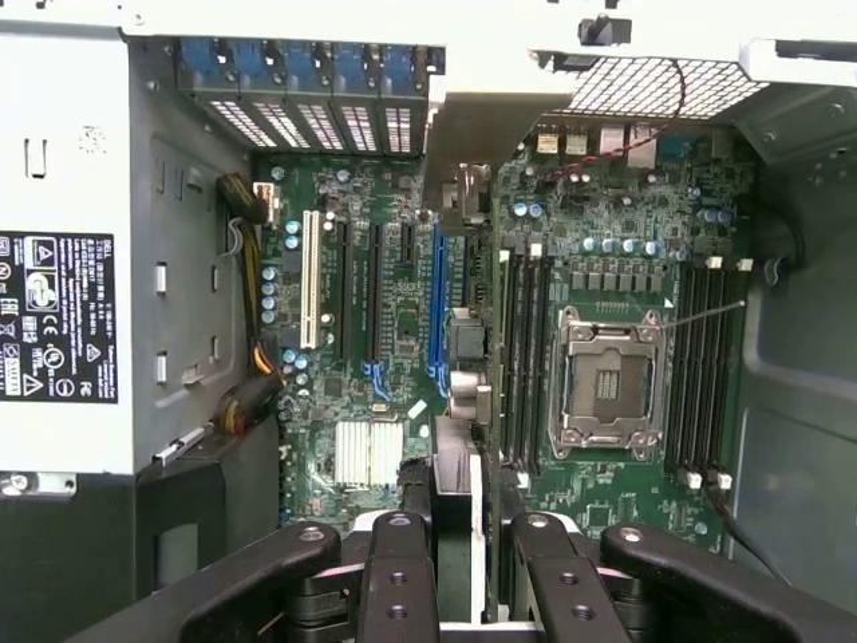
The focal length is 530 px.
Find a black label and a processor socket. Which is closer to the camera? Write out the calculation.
Black label: at (58, 277), depth ≈ 19.5 cm
Processor socket: at (608, 382), depth ≈ 35.0 cm
Compare the depths: 19.5 < 35.0
Closer: black label
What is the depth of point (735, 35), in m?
0.191
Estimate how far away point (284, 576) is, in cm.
9.1
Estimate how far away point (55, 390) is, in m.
0.199
